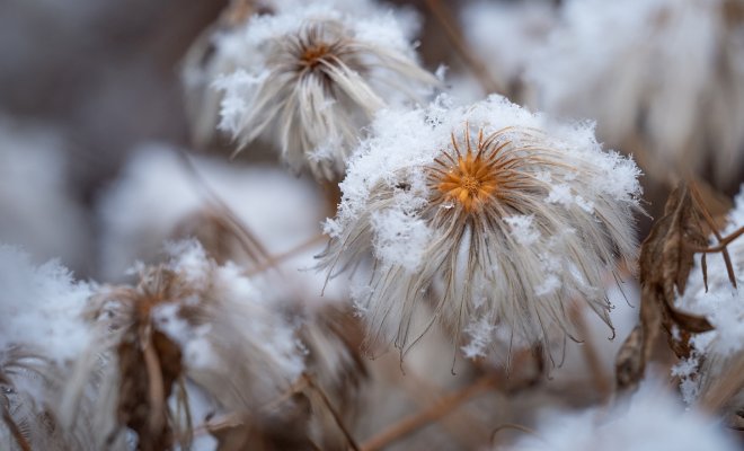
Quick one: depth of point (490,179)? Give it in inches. Roughly 7.7 in.
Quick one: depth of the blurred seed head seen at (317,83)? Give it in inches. Roughly 8.8 in.
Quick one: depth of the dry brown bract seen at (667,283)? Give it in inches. Roughly 7.5 in.
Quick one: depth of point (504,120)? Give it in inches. Roughly 7.8 in.
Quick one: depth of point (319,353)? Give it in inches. Roughly 8.9 in.
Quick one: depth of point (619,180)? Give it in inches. Roughly 7.5 in.
